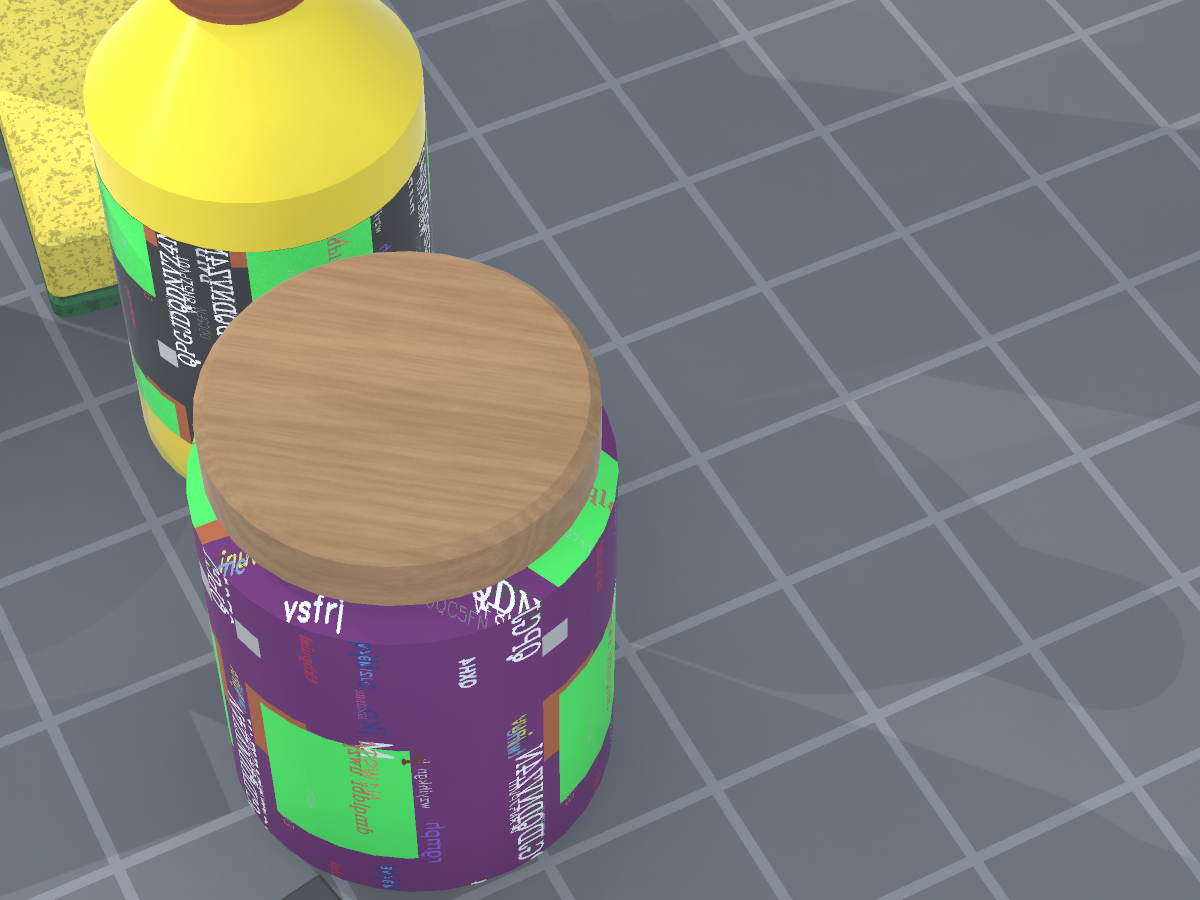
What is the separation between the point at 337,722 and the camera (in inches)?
19.01

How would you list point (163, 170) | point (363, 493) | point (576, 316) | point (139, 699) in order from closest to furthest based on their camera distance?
point (363, 493) < point (163, 170) < point (139, 699) < point (576, 316)

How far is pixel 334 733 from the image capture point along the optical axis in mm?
486

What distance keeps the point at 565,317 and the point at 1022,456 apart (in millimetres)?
157

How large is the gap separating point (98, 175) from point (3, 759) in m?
0.12

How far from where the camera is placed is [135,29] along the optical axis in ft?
1.72

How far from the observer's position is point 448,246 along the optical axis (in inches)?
25.14

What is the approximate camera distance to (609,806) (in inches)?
21.46

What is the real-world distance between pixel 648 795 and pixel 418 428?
117mm

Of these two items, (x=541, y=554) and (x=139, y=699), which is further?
(x=139, y=699)

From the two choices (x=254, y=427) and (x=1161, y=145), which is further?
(x=1161, y=145)

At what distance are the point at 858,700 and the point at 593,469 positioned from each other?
116 millimetres

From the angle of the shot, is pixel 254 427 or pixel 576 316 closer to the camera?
pixel 254 427

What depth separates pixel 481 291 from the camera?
484mm

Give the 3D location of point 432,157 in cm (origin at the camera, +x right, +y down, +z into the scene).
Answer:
(-4.0, -7.0, 65.7)

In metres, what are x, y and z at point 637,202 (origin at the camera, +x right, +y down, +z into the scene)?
(0.009, -0.058, 0.648)

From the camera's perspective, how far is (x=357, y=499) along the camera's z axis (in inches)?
17.90

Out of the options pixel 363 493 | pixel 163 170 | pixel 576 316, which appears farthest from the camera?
pixel 576 316

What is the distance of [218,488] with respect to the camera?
1.504 feet

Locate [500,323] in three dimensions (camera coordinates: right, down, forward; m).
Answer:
(-0.017, -0.022, 0.479)

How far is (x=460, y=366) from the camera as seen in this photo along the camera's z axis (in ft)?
1.55

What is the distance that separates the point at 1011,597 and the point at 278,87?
0.617 feet

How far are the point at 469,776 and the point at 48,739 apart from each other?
0.10 metres
